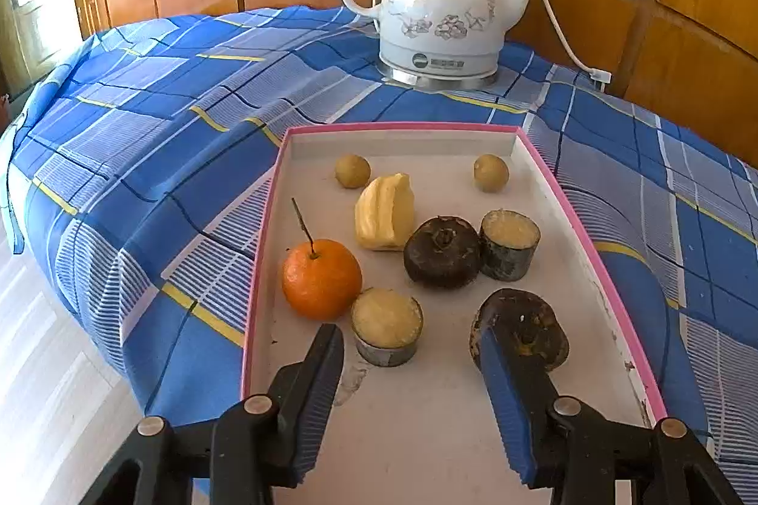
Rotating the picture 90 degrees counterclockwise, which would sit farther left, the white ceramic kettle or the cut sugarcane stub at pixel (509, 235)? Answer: the white ceramic kettle
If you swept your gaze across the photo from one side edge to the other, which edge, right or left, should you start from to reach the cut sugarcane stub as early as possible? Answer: right
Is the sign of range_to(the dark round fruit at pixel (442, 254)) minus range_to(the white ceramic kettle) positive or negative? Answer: negative
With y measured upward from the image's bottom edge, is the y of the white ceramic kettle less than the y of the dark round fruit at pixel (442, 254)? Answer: no
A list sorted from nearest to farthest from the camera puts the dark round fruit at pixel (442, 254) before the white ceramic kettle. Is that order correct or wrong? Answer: correct
